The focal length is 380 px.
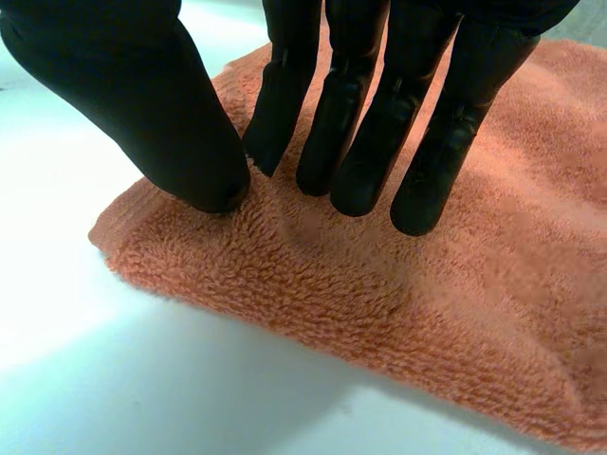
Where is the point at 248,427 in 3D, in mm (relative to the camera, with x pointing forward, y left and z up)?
(106, 15, -58)

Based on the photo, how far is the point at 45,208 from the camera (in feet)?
0.464

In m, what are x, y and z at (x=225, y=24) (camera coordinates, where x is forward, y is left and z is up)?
(0.272, 0.055, 0.147)

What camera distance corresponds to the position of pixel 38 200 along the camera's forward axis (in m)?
0.143

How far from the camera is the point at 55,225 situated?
0.454 ft

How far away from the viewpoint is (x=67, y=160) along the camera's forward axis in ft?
0.513

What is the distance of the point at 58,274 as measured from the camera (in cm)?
12.7

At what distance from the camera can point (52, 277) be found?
12.6 cm

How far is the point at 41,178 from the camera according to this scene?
0.489ft

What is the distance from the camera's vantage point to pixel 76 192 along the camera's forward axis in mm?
147

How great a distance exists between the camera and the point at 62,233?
136mm

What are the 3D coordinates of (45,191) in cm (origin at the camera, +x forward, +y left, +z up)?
(14.6, 10.1, 1.3)
